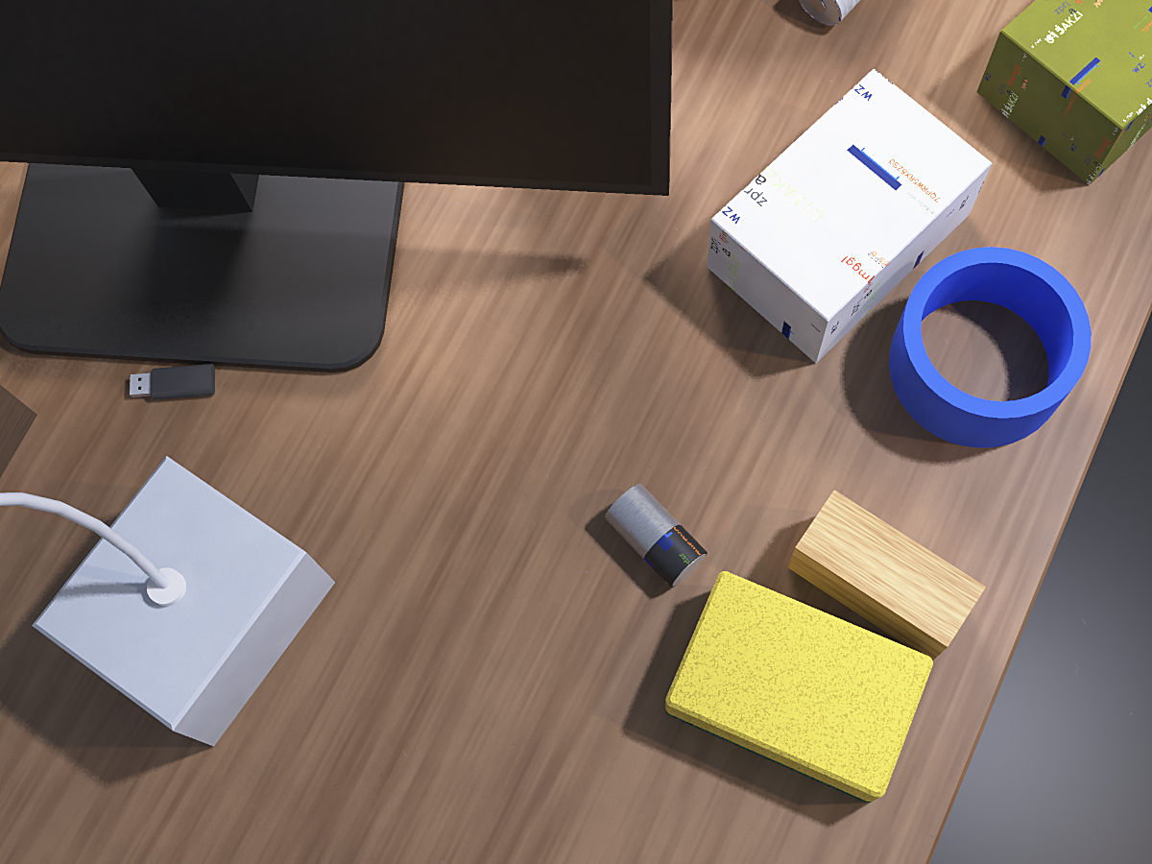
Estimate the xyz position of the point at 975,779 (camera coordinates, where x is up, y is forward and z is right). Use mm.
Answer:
(-381, 1579, 439)

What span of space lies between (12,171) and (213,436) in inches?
8.38

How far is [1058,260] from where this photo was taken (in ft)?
2.59

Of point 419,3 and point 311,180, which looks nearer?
point 419,3

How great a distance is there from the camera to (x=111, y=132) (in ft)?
2.36

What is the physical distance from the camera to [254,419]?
78.5 centimetres

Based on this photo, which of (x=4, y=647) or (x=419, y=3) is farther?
(x=4, y=647)

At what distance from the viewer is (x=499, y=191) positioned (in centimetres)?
82.2

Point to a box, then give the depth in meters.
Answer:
[845, 214], 0.740 meters

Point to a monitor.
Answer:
(291,112)

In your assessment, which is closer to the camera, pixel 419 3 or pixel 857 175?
pixel 419 3

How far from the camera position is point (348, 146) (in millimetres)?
712

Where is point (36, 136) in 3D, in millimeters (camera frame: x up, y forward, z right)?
(150, 730, -274)

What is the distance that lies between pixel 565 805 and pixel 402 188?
13.93 inches

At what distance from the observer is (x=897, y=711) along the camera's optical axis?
68.0 centimetres

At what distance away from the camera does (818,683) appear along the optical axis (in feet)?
2.25

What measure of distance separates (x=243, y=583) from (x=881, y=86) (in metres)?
0.42

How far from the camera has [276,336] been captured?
2.589ft

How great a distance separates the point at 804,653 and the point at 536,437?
18.6 cm
